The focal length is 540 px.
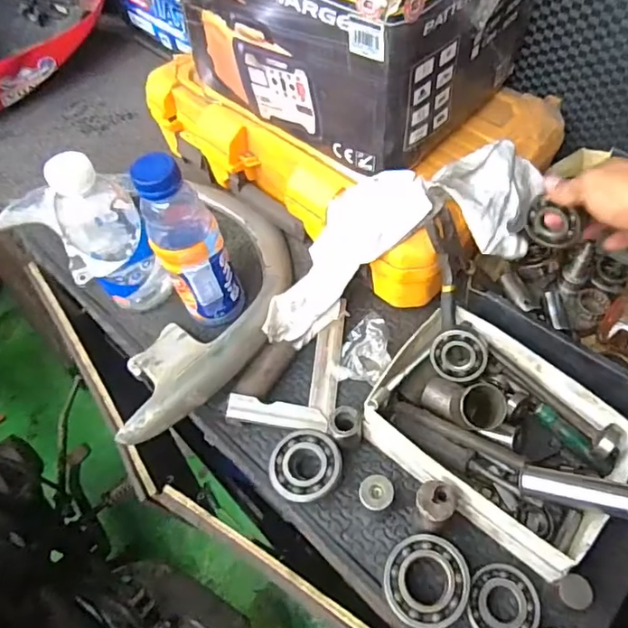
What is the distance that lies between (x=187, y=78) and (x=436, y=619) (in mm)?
636

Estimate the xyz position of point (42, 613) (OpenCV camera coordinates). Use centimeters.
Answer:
(-35.1, 38.9, 76.1)

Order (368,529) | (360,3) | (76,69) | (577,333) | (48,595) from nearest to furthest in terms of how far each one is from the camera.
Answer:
(360,3)
(368,529)
(577,333)
(76,69)
(48,595)

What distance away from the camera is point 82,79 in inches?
35.01

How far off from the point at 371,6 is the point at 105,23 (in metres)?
0.689

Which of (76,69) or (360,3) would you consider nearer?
(360,3)

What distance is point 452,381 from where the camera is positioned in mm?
520

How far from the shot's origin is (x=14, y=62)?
81.7 centimetres

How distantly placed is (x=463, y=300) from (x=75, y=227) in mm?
410

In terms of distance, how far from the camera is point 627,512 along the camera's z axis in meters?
0.399

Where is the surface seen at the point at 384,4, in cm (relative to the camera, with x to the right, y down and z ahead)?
(5.4, -23.0, 38.7)

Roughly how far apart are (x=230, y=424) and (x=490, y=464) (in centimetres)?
25.7

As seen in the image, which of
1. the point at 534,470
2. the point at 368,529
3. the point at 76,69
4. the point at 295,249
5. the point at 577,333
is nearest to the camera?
the point at 534,470

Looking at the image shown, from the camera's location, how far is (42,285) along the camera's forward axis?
0.735 meters

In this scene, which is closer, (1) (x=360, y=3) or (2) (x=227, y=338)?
(1) (x=360, y=3)

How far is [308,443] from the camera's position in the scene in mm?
519

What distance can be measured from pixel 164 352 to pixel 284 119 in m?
0.274

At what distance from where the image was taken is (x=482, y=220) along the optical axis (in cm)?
51.9

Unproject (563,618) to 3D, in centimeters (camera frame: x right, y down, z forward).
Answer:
(21.2, 25.4, 45.0)

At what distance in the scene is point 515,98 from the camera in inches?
24.20

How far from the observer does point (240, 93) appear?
58.9cm

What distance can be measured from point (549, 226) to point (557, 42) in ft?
0.820
